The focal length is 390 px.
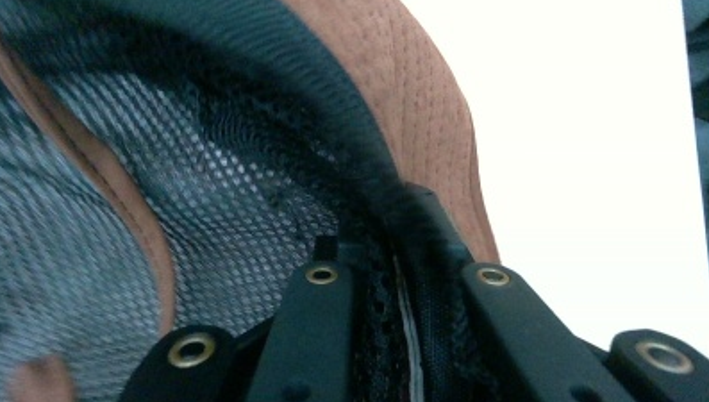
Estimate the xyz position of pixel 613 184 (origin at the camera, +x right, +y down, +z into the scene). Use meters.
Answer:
(0.116, -0.007, 0.175)

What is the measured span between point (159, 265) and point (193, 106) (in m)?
0.047

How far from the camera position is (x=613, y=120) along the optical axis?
19.0 cm

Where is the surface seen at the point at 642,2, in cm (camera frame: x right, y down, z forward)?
(16.8, -11.6, 22.8)

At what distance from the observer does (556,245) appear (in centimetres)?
15.8

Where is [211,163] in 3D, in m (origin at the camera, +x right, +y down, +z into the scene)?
(-0.041, -0.011, 0.111)

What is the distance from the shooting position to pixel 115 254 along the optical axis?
0.362 ft

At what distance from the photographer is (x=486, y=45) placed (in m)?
0.190

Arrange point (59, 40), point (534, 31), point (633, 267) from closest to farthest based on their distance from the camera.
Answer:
point (59, 40) < point (633, 267) < point (534, 31)

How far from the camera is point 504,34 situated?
196 mm

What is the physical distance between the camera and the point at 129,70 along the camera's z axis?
111mm

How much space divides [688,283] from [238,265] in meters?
0.182

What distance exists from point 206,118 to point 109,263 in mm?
50

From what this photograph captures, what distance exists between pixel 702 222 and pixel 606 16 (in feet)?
0.395

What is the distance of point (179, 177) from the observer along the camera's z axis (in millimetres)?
112

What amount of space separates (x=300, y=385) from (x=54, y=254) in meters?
0.098

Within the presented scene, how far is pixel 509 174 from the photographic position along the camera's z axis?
0.165m

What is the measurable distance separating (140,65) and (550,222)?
15.9 centimetres

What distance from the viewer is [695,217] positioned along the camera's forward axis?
17.8 centimetres

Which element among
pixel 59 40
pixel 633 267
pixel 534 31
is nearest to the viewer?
pixel 59 40

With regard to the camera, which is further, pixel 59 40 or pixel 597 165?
pixel 597 165

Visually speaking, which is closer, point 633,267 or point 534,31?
point 633,267
